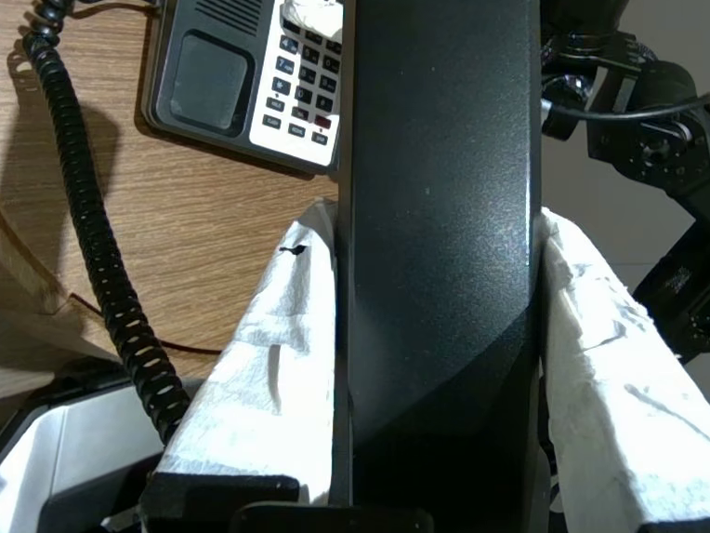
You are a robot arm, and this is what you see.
what depth is the point at column 283, row 126 at
Use cm.
=> I'd estimate 43.6 cm.
Tell me if the black phone handset at column 440, row 143 is beyond 4 cm from the camera. Return a boolean.
=> True
Quick sanity check: the point at column 575, row 191 more than 200 cm out from the camera? Return a boolean.
=> False
Guess how far the point at column 407, row 100 is from the lens. Use cm.
=> Roughly 9.8 cm.
What is the distance between the camera and the point at column 506, row 463, in cm?
=> About 9.4 cm.
Give the depth of the point at column 388, row 380 relative to the camera. Use cm.
=> 9.5 cm.
The point at column 437, row 14 is how far from the camera, in cm?
=> Maybe 9.8 cm.
